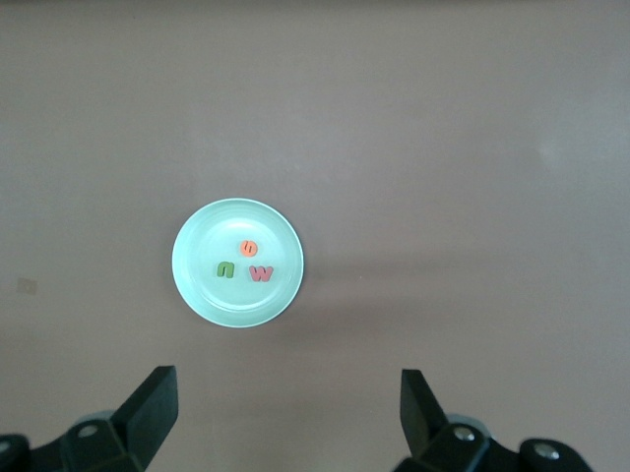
Is the blue plate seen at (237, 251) left or right of the robot hand?
Left.
In this picture, how far from the camera is the blue plate? (in centimeters)
59.6 cm.
